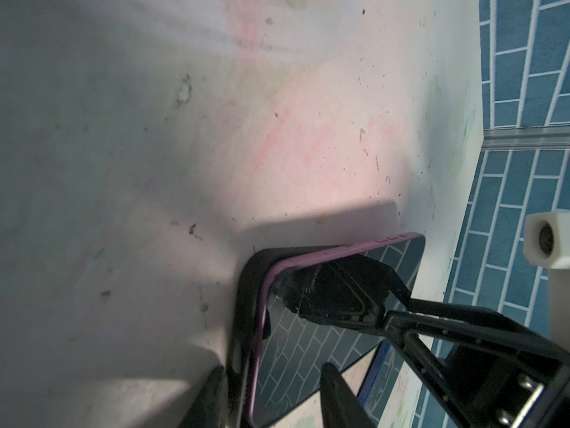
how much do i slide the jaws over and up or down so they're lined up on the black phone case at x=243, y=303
left 0.4 in / up 0.9 in
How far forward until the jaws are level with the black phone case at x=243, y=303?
about 0.5 in
